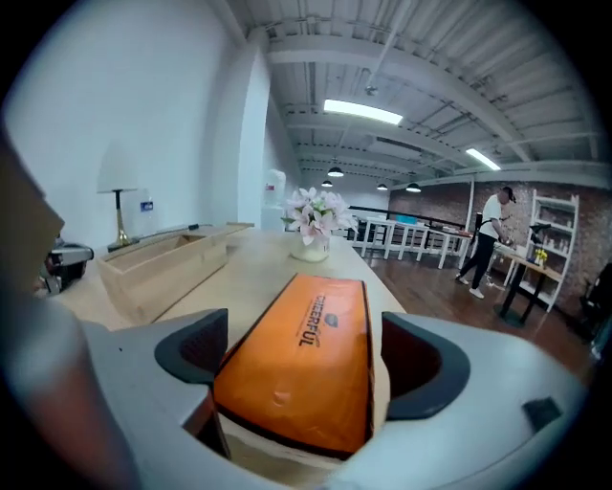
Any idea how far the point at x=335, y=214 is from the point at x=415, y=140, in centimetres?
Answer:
Around 380.7 centimetres
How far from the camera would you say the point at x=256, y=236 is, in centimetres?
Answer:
Around 61.9 centimetres
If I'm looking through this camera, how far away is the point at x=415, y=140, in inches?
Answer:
Around 91.9 inches
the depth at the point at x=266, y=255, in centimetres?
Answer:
Around 41.5 centimetres
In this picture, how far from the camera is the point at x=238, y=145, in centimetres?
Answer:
Around 92.1 centimetres
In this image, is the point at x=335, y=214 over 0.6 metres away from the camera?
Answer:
No
